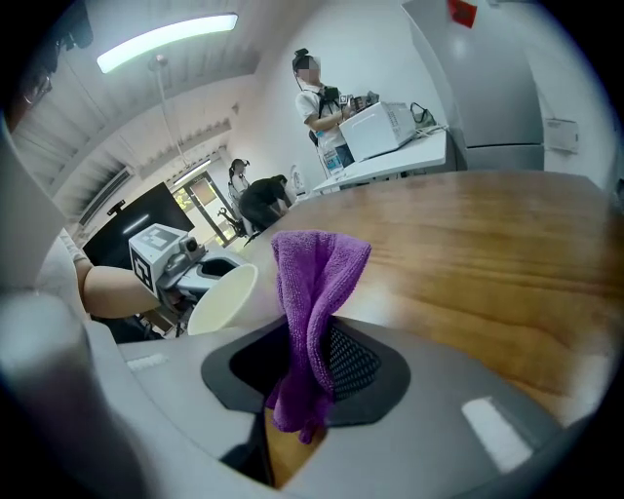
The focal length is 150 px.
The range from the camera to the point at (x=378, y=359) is 5.4 cm.
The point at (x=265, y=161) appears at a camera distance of 301.8 cm.
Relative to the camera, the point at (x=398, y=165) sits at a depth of 43.9 cm.
